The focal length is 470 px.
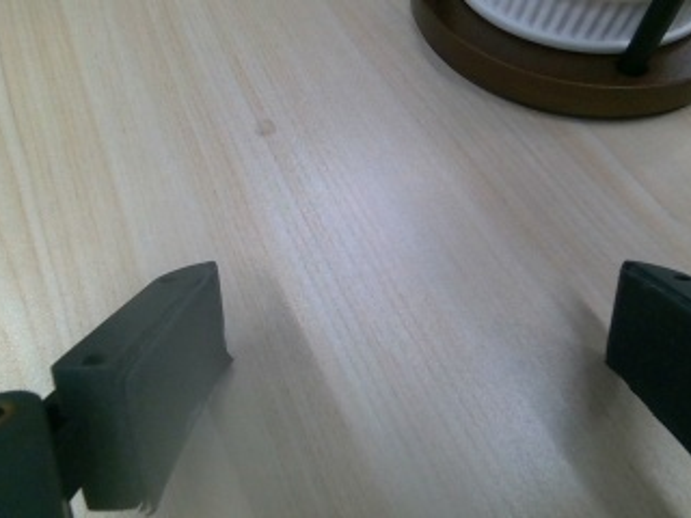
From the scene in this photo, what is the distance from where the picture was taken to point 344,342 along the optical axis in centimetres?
10.1

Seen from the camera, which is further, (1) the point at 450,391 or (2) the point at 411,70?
(2) the point at 411,70

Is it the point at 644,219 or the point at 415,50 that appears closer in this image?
the point at 644,219

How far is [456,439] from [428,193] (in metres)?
0.059

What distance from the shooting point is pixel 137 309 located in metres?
0.072

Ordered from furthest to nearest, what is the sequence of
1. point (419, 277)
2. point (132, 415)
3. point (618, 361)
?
point (419, 277) → point (618, 361) → point (132, 415)

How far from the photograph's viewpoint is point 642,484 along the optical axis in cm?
8.4

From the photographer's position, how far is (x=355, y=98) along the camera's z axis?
136 millimetres

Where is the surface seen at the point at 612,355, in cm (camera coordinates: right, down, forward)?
(5.4, 1.9, 9.1)

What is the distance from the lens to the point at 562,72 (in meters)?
0.121

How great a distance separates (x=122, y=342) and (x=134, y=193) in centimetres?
7.1

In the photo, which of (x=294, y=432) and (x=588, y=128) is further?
(x=588, y=128)

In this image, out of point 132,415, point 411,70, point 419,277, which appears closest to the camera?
point 132,415

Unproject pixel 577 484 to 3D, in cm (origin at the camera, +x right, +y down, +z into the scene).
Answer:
(4.4, 4.2, 8.5)

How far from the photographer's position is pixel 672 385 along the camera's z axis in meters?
0.069

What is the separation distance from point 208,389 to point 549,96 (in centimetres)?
11.1

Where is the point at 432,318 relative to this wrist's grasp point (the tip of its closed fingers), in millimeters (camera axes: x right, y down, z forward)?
(3, 5, -9)

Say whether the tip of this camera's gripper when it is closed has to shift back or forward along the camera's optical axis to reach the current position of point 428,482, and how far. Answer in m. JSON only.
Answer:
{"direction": "back", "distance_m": 0.025}

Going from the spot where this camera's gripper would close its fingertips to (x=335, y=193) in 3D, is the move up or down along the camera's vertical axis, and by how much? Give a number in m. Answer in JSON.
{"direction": "up", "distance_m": 0.025}

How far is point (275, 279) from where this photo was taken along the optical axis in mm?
109

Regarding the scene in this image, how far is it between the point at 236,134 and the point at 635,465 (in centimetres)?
12.2

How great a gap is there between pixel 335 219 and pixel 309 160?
20 millimetres

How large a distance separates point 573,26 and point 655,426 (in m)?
0.098

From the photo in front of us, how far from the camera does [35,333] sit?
107mm

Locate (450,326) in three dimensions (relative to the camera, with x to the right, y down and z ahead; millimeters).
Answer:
(23, 15, 101)

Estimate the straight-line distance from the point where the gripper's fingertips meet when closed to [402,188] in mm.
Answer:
28

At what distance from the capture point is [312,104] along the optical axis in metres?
0.136
